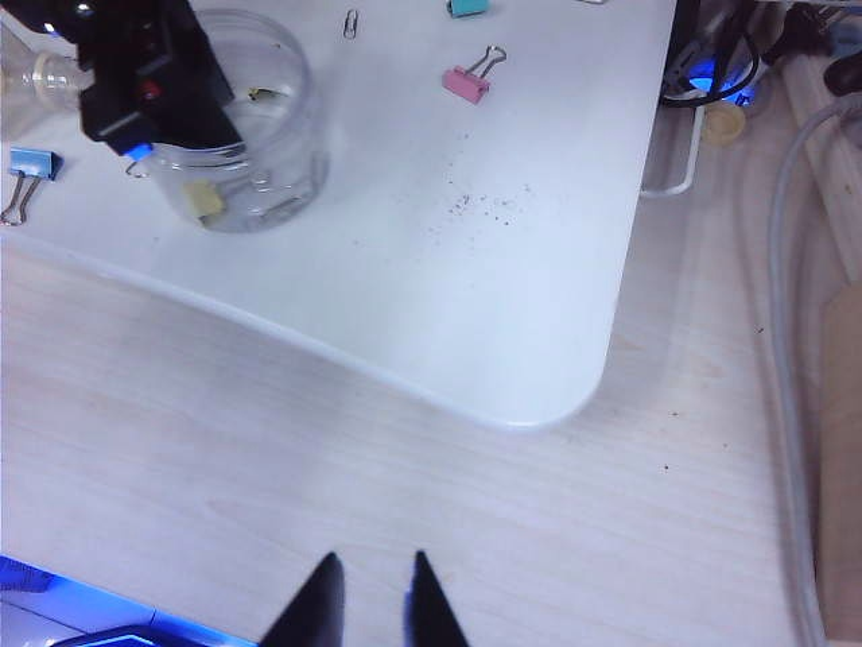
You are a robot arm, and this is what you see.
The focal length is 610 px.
**Question:** How far forward, along the gripper's axis, is the pink clip at 459,80 from the tips of the jaws, in cm?
**Answer:** Around 35 cm

**Question:** In the gripper's own coordinates, how far up or down is the pink clip at 459,80 from its approach axis, in cm?
**Answer:** 1 cm up

**Question:** The pink clip at 459,80, left of the hand or right of it?
**Answer:** Right

